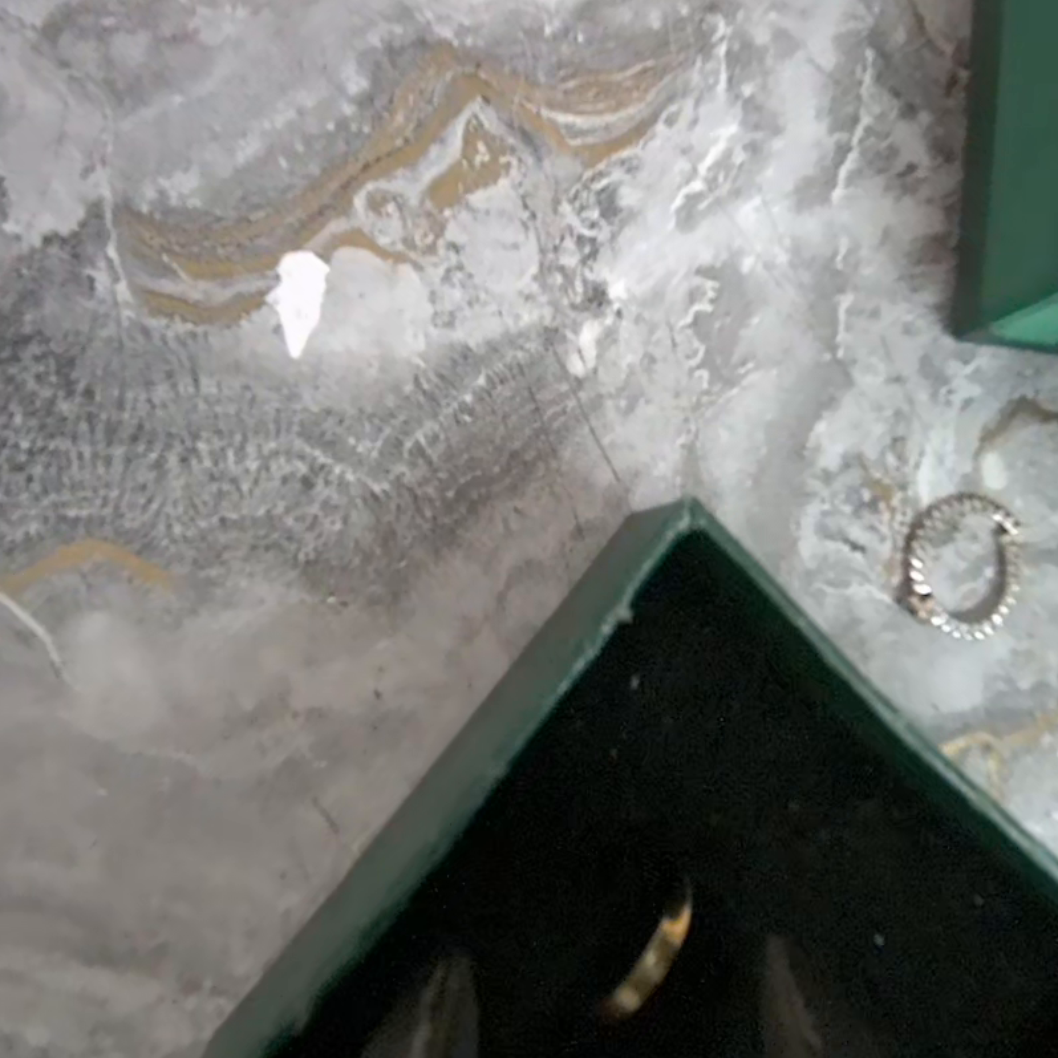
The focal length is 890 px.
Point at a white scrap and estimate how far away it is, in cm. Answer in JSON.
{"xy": [299, 271], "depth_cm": 11.6}
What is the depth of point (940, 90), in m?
0.14
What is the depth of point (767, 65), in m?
0.13
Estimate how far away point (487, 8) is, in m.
0.12
